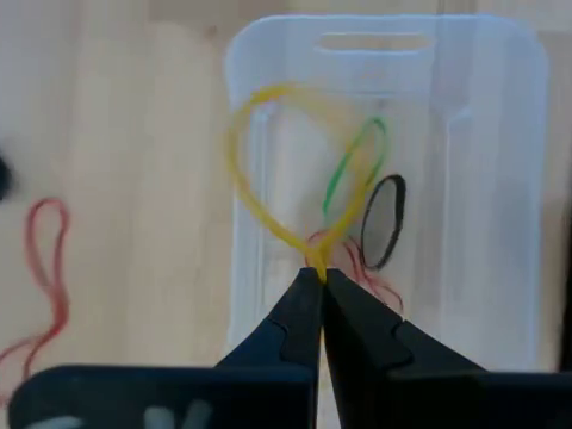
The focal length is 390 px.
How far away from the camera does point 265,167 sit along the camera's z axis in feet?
0.825

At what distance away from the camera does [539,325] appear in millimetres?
245

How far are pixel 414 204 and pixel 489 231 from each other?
0.163ft

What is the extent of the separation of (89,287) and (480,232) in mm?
259

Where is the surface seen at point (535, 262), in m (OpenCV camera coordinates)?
(0.156, 0.030, 0.245)

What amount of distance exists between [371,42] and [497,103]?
0.088 metres

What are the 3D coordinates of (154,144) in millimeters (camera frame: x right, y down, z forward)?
(-88, -47, 255)

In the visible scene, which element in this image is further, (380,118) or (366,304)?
(380,118)

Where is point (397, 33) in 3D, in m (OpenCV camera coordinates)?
(0.071, -0.115, 0.249)

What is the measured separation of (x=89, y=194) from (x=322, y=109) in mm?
166

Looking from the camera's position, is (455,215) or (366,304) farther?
(455,215)

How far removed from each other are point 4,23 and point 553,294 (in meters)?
0.407

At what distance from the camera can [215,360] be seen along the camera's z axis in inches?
9.97

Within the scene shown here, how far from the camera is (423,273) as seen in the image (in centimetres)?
24.6

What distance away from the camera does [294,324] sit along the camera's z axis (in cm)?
7.1

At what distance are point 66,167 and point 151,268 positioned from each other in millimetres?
92

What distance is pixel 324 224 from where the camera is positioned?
0.248 m

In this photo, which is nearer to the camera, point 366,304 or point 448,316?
point 366,304

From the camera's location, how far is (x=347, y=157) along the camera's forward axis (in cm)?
24.8

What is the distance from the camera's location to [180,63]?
0.255 m

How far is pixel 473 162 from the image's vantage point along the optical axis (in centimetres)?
24.6
